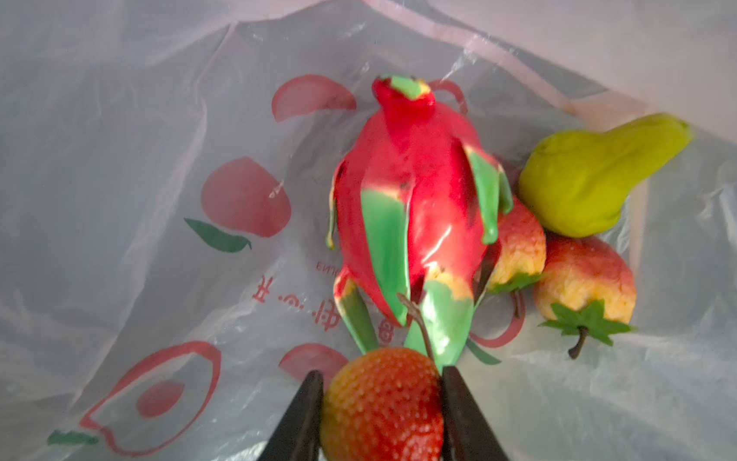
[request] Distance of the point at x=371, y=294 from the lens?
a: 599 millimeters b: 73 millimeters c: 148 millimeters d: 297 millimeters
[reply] c
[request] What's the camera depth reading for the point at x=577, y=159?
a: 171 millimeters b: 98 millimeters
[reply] a
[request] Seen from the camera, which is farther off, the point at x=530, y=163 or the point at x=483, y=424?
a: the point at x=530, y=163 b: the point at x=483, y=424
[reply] a
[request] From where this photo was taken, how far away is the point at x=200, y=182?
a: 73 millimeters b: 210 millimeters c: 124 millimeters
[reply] b
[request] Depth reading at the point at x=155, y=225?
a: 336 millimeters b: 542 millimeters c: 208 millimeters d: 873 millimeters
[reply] c
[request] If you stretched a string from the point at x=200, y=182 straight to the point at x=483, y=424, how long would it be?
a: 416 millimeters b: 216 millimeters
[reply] b
